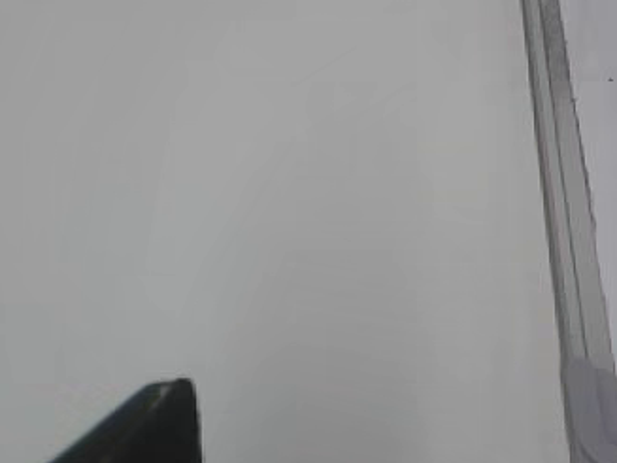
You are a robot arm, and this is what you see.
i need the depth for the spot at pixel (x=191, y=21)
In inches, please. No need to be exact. 21 inches.
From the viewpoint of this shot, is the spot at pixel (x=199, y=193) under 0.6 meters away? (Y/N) Y.
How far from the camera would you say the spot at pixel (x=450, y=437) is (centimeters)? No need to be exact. 36 centimeters.
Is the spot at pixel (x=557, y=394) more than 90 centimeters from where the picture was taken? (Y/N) N.
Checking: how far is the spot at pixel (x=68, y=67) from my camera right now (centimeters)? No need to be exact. 53 centimeters.
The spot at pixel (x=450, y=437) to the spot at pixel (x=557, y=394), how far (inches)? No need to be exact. 2 inches.
